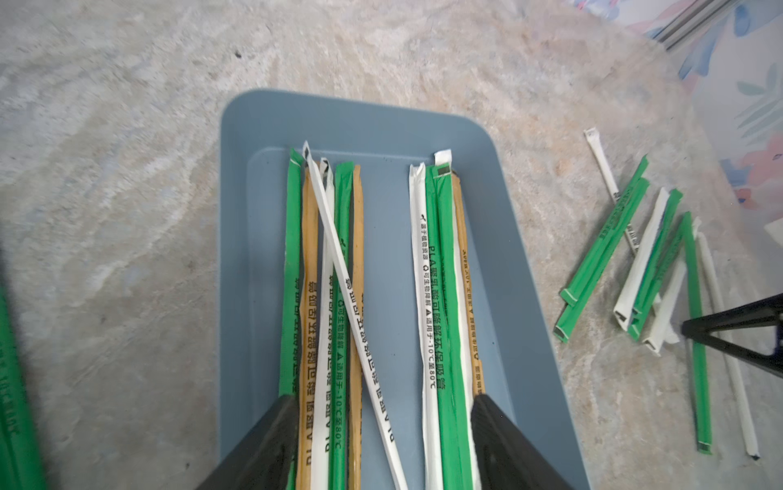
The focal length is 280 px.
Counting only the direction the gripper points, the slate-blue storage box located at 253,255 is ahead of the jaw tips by 3.4 in.
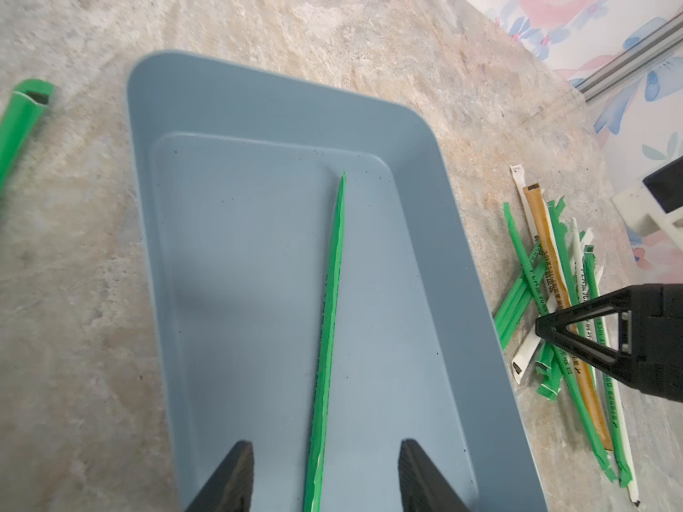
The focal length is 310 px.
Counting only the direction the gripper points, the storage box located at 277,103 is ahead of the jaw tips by 5.0 in.
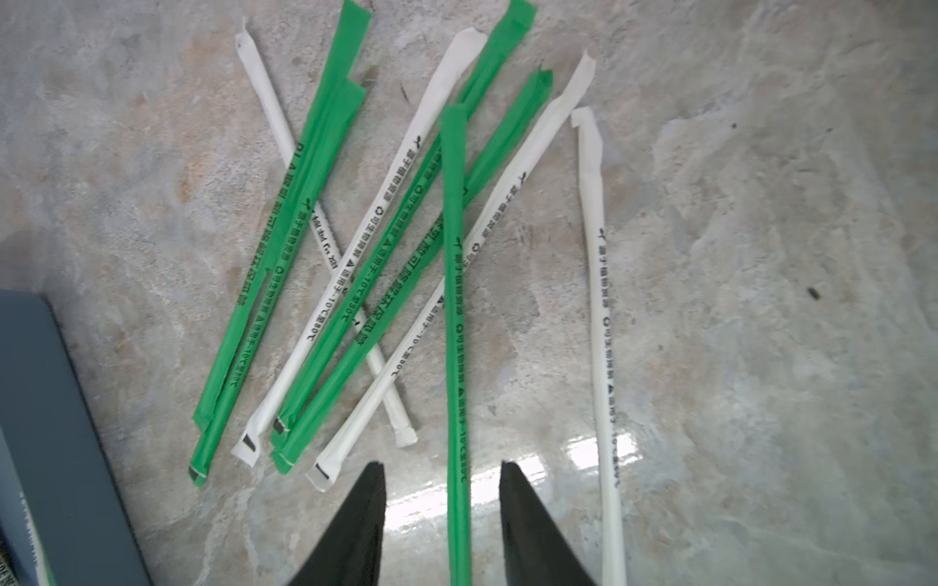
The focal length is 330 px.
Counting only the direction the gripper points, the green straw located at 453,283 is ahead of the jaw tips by 3.1 in.
